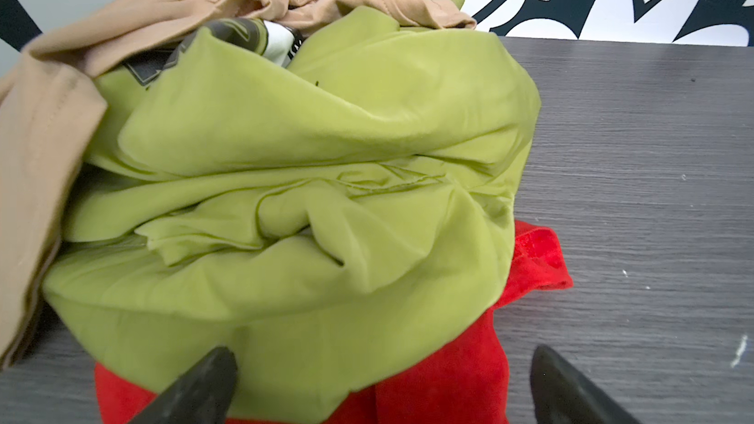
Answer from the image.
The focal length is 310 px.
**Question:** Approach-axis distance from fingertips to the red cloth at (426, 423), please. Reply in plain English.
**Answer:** Only counting the approach direction, the red cloth at (426, 423) is forward of the fingertip plane by 0.7cm.

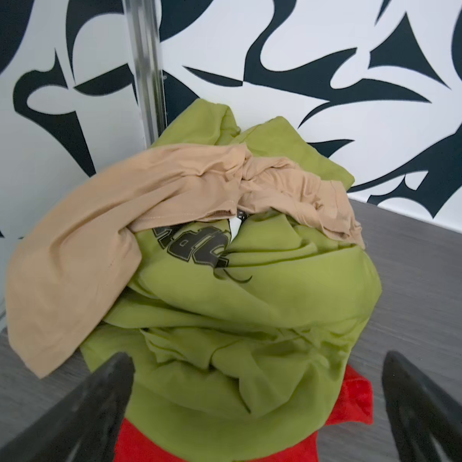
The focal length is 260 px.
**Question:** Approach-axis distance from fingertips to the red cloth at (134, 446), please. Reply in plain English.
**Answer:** Only counting the approach direction, the red cloth at (134, 446) is forward of the fingertip plane by 3.8cm.

